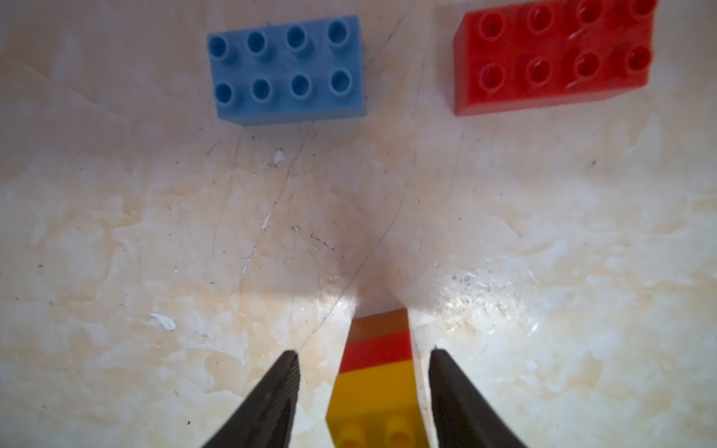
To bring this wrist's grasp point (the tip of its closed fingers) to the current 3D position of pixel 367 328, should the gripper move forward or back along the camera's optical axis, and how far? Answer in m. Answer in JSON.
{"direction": "forward", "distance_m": 0.029}

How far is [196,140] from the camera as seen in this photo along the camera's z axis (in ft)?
0.431

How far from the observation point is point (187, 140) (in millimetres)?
132

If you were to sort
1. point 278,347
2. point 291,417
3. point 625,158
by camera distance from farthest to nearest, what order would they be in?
point 278,347
point 625,158
point 291,417

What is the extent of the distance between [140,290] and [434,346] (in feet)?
0.571

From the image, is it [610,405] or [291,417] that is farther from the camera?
[610,405]

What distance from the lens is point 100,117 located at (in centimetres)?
13.4

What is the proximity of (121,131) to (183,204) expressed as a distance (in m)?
0.047

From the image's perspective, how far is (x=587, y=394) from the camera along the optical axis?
0.133 meters

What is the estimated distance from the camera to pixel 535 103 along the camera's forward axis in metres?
0.103

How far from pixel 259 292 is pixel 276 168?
0.218 feet

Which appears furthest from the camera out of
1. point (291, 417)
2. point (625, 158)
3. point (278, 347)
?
point (278, 347)

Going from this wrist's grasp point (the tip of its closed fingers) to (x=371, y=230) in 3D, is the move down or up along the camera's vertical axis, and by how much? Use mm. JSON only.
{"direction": "up", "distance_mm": 46}

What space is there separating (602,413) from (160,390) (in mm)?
259

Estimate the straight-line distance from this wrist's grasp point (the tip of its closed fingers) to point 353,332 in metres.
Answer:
0.029

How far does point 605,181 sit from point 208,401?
246mm

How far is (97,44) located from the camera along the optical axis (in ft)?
0.420

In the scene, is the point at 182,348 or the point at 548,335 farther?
the point at 182,348

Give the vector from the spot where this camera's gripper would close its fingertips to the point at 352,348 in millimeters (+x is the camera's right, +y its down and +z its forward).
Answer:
(-4, 2, 15)

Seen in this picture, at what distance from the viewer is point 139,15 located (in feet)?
0.405

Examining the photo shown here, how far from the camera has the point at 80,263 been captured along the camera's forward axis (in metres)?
0.151

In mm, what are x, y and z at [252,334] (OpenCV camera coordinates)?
(-64, 62, 147)

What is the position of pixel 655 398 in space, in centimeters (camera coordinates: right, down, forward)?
(15.1, 8.6, 13.0)

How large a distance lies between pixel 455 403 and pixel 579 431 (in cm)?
12.9

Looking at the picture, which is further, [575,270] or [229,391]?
[229,391]

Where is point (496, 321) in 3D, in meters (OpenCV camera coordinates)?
(0.070, 0.049, 0.131)

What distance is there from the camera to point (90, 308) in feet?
0.513
